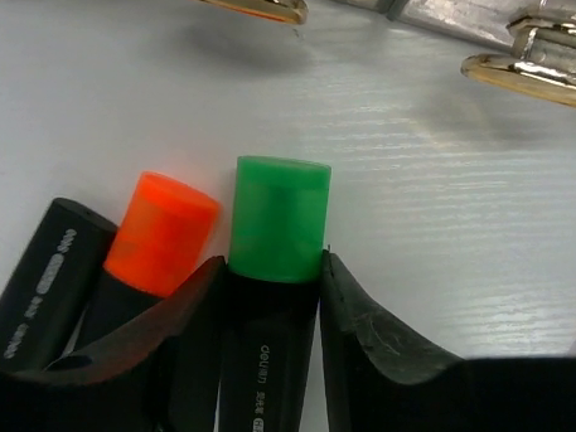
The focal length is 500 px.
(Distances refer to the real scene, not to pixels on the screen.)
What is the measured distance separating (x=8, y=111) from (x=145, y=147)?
0.155ft

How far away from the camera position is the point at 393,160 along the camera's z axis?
0.508ft

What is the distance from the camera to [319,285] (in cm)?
13.5

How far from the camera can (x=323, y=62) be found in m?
0.151

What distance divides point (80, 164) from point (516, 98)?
5.48 inches

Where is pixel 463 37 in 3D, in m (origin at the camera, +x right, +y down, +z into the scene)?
(0.051, -0.052, 0.143)

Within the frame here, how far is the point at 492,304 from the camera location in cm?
16.0

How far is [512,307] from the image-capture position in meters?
0.160

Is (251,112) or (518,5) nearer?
(518,5)

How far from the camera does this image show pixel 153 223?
0.149 m

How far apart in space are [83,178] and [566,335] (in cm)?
16.5

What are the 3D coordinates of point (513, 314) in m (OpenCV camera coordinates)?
(0.073, 0.032, 0.160)

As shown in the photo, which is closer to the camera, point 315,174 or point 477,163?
point 315,174

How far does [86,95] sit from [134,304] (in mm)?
68

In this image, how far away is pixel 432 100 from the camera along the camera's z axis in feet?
0.495

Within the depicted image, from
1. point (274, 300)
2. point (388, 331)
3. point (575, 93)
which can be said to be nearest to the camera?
point (388, 331)

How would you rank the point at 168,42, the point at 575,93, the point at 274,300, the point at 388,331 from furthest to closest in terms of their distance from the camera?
the point at 168,42
the point at 274,300
the point at 575,93
the point at 388,331

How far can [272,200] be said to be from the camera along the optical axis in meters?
0.129

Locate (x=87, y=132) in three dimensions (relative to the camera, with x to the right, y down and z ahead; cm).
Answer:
(-6.5, -2.7, 16.1)

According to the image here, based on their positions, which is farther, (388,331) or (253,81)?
(253,81)

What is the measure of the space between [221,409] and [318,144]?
0.094m

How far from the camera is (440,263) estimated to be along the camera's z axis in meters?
0.159

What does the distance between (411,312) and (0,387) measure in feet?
0.473
